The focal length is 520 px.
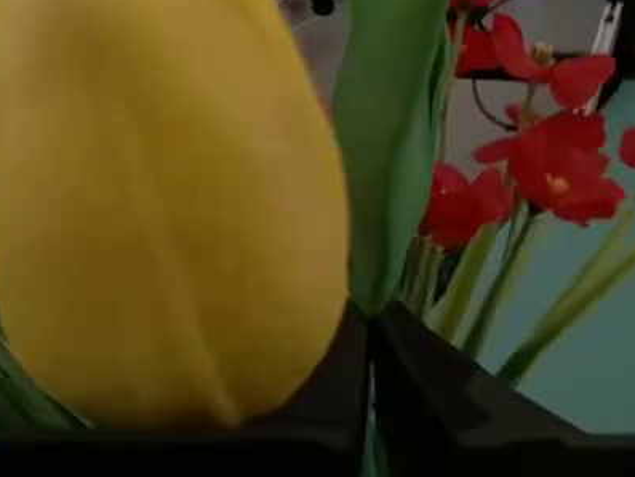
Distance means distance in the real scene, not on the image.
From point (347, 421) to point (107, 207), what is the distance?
0.039 m

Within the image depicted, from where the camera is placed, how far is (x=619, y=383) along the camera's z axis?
34.8cm

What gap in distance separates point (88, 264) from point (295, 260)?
1.06 inches

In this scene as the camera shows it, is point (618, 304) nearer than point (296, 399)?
No

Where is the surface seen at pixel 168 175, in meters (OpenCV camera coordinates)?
(-0.019, -0.008, 0.065)

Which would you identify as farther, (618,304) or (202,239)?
(618,304)

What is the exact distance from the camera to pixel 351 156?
0.360ft

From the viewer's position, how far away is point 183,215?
2.62 inches

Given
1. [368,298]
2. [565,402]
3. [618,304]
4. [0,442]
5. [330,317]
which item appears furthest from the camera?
[618,304]

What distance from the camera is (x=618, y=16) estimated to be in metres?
0.613

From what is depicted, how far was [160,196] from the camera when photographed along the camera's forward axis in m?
0.066

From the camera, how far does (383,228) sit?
11.2cm

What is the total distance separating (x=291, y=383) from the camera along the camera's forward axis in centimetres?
7.3

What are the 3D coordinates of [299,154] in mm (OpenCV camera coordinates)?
(-2, -12, 74)

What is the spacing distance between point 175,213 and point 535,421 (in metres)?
0.050

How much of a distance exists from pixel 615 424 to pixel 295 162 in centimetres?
34.3

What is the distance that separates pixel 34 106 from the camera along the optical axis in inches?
2.47

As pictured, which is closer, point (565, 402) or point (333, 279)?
point (333, 279)

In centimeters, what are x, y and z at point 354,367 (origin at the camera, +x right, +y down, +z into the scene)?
(0.5, 1.9, 7.6)

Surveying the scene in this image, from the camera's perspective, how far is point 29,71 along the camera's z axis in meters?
0.063

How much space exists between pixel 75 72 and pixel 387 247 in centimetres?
7.0

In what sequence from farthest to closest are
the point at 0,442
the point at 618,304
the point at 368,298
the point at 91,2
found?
the point at 618,304, the point at 368,298, the point at 91,2, the point at 0,442
